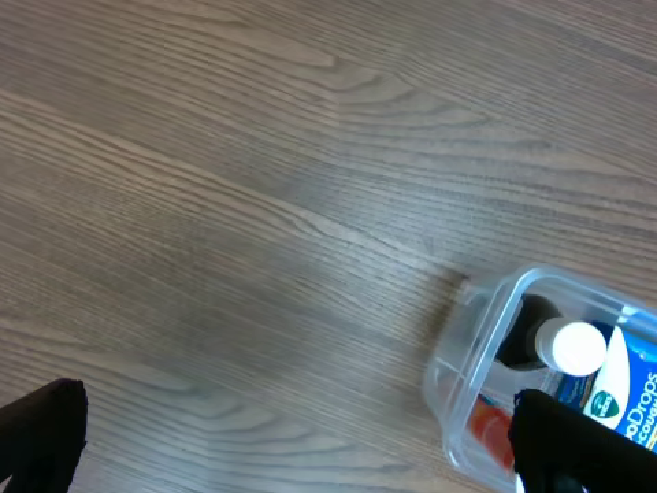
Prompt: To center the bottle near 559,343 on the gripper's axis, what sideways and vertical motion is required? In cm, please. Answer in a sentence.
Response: Move 14.1 cm to the right and 7.9 cm down.

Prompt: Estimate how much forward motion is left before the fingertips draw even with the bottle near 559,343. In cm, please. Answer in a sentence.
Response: That'd be 12.0 cm.

